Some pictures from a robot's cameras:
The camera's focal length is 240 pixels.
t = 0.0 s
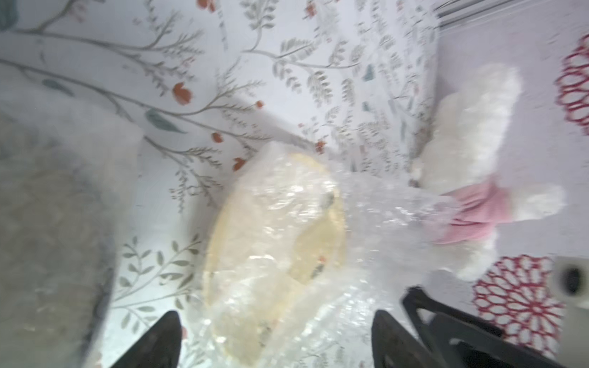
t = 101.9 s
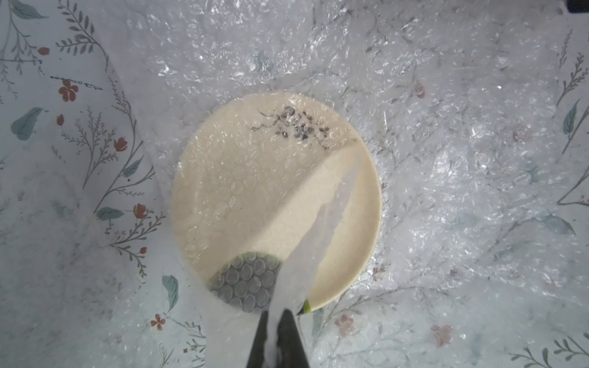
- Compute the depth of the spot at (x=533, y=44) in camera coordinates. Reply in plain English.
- 179 mm or so.
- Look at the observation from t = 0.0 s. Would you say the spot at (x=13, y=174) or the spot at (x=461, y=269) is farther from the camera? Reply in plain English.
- The farther one is the spot at (x=461, y=269).
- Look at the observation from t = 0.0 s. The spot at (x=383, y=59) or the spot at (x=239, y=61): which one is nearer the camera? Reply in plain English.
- Pretty sure it's the spot at (x=239, y=61).
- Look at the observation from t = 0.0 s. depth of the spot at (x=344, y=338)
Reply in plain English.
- 262 mm.
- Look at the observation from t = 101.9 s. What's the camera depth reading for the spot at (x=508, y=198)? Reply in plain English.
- The camera is 183 mm from the spot at (x=508, y=198).
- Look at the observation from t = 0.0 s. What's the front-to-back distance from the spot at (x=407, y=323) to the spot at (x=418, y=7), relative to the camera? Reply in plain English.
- My estimate is 99 mm.
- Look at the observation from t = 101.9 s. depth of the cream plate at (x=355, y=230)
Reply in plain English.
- Roughly 183 mm.
